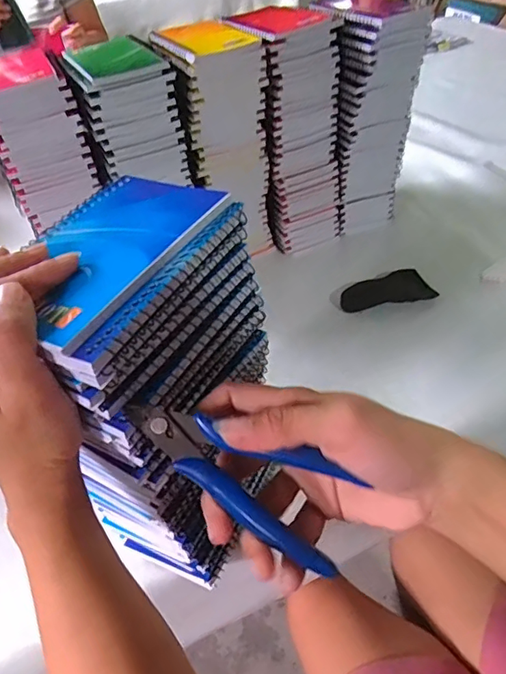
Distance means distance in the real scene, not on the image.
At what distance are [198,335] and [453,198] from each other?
0.626m

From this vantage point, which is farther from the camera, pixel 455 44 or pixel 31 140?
pixel 455 44

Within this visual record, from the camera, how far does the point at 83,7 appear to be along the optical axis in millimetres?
1230

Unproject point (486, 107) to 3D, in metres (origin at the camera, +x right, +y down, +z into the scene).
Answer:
(0.497, -0.489, 1.051)

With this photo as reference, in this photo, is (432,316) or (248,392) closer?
(248,392)

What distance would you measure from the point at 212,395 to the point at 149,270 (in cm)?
7.0

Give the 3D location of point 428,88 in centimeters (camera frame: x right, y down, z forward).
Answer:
(40.5, -57.5, 114.1)

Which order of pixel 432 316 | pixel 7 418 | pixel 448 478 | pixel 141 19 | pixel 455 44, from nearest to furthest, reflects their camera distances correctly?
pixel 7 418
pixel 448 478
pixel 432 316
pixel 455 44
pixel 141 19

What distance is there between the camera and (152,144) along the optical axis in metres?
0.526

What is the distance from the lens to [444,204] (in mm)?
746

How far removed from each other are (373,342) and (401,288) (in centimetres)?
7.7

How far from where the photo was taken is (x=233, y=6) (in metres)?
2.181

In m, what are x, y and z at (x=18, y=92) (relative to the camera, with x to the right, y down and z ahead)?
(-0.228, -0.238, 0.480)

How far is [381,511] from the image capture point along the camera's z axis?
0.246 metres

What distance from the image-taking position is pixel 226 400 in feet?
0.820

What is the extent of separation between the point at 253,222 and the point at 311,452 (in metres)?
0.480

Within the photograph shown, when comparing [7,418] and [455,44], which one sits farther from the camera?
[455,44]

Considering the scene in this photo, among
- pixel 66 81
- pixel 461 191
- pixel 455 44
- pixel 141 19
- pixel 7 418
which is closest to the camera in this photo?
pixel 7 418

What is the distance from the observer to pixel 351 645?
52.0 centimetres

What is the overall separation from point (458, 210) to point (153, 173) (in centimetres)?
44.9

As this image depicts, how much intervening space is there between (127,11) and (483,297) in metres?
2.174

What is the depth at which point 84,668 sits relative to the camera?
21.9cm

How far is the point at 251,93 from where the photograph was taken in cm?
54.1
